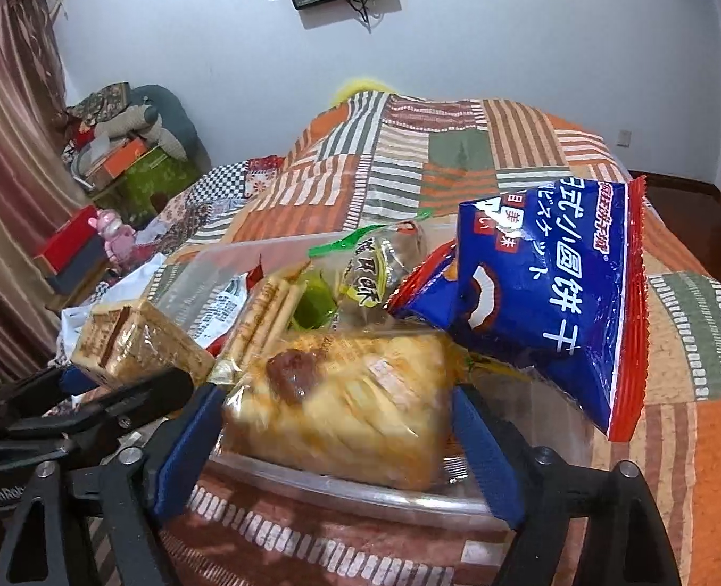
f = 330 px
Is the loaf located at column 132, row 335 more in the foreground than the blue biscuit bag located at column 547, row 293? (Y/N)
N.

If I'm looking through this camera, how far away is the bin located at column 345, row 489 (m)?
0.091

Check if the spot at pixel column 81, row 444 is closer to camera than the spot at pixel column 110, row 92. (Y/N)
Y.

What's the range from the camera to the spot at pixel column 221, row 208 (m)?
0.897

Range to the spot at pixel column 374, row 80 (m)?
1.190

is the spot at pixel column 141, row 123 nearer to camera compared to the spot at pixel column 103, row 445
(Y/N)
N.

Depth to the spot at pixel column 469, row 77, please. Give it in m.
1.111

